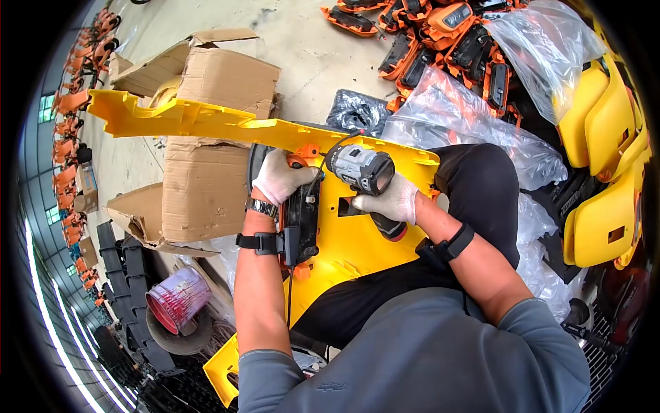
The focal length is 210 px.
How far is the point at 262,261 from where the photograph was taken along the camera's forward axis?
31.4 centimetres

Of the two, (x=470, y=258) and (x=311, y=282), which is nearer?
(x=470, y=258)

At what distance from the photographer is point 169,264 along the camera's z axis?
4.452 feet

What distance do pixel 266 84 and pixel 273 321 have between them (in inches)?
20.74

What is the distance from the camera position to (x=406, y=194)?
31.2 centimetres

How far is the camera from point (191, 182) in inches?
16.30

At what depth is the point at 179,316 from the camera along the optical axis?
2.565ft

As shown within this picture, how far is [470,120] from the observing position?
0.55 m

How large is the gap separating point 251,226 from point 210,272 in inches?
42.88

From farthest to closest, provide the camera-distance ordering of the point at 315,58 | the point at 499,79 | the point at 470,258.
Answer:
the point at 315,58 > the point at 499,79 > the point at 470,258

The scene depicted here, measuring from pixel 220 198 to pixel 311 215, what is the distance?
28.6 cm

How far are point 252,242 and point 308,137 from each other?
0.709 ft

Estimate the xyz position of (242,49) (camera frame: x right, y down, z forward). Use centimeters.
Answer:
(-43.7, -75.4, 70.6)

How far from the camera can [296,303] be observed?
41.2 cm

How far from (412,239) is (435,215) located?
0.29 metres

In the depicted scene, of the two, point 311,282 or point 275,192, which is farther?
point 311,282

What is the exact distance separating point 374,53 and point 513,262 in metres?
0.81

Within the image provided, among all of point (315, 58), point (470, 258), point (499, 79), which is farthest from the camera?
point (315, 58)

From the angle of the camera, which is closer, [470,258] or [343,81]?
[470,258]

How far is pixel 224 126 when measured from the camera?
0.678 feet

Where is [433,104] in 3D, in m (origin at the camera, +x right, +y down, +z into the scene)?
(0.318, -0.343, 0.572)

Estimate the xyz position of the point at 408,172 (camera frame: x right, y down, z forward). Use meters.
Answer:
(0.184, -0.095, 0.503)

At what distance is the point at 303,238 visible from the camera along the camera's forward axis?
1.283 feet
